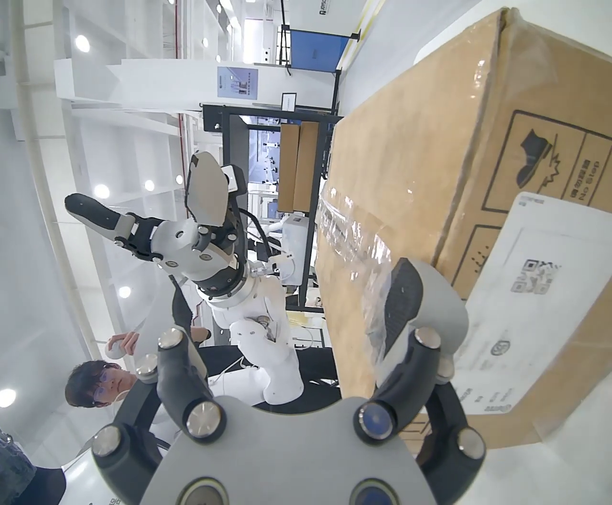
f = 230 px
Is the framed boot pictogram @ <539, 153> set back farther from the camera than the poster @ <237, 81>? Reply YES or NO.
NO

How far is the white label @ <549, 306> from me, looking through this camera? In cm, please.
approximately 10.4 centimetres

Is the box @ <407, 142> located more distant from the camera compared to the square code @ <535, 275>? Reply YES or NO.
YES

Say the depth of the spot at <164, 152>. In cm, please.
approximately 457.5 centimetres

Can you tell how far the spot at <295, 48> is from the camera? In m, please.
approximately 2.602 metres

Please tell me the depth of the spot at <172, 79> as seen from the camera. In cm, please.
approximately 313.5 centimetres

